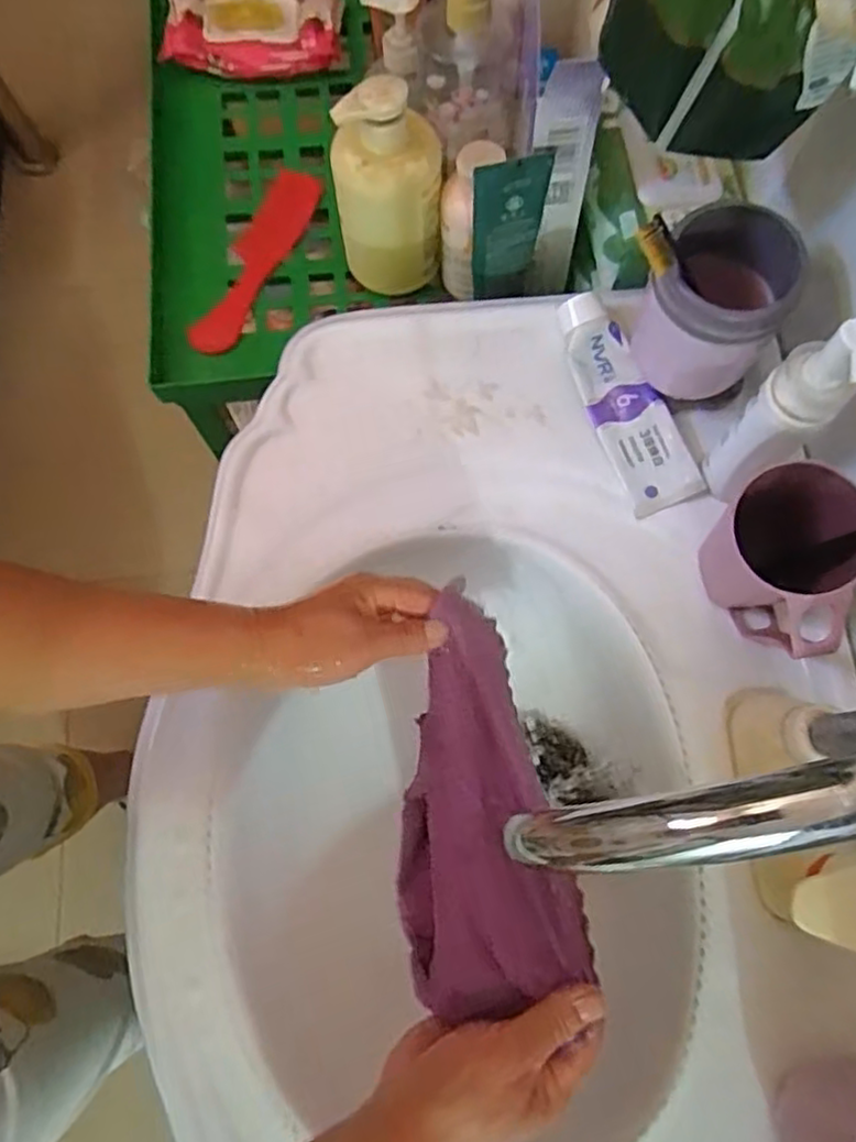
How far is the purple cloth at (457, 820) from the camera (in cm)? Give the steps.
Opposite edges: (437, 595), (521, 1013)
Actual span ≈ 25.3 cm
Span in pixels = √((521 − 437)² + (1013 − 595)²) = 426 px
Focal length ≈ 730 px
Distance from the camera = focal length × actual span ÷ span in pixels = 730 × 25.3 ÷ 426 = 43.4 cm
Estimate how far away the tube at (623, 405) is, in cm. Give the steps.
Opposite edges: (571, 298), (674, 506)
Actual span ≈ 16.9 cm
Span in pixels = √((674 − 571)² + (506 − 298)²) = 232 px
Distance from the camera = focal length × actual span ÷ span in pixels = 730 × 16.9 ÷ 232 = 53.2 cm
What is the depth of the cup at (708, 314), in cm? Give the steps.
Opposite edges: (716, 204), (716, 397)
Actual span ≈ 12.6 cm
Span in pixels = 397 − 204 = 193 px
Distance from the camera = focal length × actual span ÷ span in pixels = 730 × 12.6 ÷ 193 = 47.7 cm
